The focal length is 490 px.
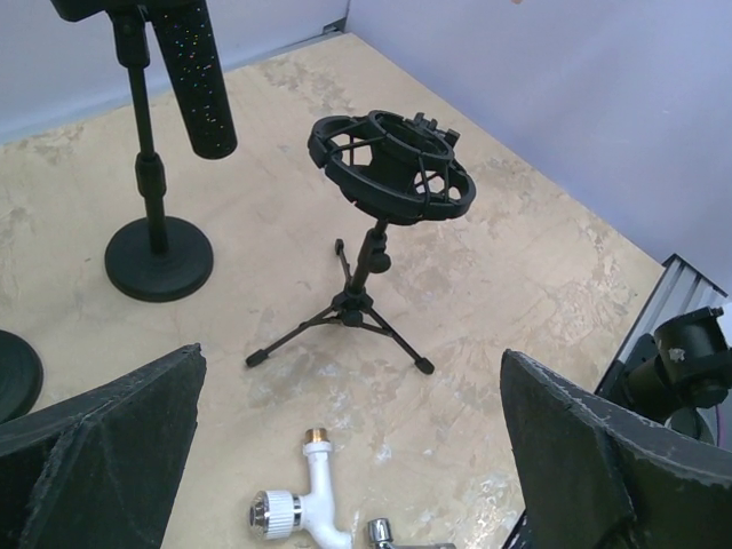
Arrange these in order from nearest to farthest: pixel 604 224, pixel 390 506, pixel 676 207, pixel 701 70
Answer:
pixel 390 506, pixel 701 70, pixel 676 207, pixel 604 224

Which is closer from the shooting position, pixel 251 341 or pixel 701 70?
pixel 251 341

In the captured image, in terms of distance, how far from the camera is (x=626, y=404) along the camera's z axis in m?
0.570

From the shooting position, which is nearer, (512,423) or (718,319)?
(512,423)

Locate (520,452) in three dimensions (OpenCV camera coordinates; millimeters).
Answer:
(40, 46, 124)

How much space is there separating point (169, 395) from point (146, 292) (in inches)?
16.71

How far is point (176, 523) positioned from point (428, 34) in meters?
0.824

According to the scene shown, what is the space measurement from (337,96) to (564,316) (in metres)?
0.492

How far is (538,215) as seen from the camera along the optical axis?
0.763 m

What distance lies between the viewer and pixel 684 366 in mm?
489

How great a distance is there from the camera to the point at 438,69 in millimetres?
886

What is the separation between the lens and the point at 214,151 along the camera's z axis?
1.371ft

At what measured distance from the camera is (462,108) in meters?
0.895

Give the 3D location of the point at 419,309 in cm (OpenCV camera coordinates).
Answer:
(6.5, 4.3, 59.8)

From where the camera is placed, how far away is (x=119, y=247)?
0.524 m

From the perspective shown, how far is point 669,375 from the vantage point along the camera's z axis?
0.508 meters

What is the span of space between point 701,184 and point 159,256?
0.737 m

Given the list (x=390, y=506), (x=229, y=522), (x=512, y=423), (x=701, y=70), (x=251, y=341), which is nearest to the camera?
(x=512, y=423)

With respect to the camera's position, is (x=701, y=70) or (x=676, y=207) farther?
(x=676, y=207)

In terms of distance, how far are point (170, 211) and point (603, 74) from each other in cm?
63.2

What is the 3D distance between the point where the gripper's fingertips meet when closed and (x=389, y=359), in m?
0.406

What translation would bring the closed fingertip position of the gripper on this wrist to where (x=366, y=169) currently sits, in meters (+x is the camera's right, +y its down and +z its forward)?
(0.004, -0.078, 0.100)

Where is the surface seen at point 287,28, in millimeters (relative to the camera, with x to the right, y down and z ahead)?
(-137, -432, 865)

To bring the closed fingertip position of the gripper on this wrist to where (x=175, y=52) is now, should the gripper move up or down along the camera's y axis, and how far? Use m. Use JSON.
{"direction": "up", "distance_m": 0.180}

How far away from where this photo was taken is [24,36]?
1.815ft

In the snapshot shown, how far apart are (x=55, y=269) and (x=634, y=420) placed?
0.561 metres

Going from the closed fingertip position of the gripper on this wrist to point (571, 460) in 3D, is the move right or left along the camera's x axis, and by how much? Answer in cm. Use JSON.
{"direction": "right", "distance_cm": 4.4}
